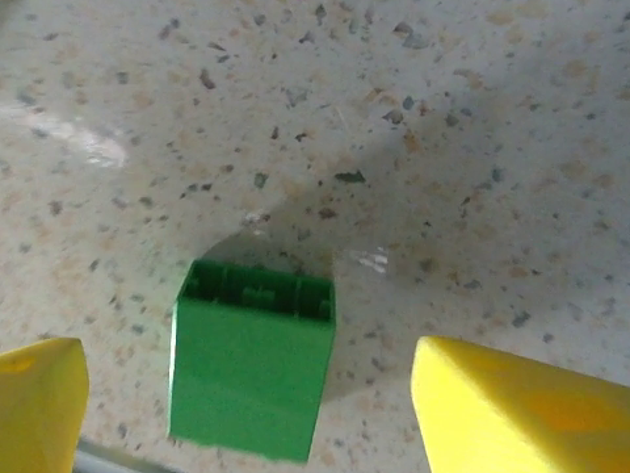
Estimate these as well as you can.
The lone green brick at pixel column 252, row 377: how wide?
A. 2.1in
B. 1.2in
B.

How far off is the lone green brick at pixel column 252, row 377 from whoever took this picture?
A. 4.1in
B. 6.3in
A.

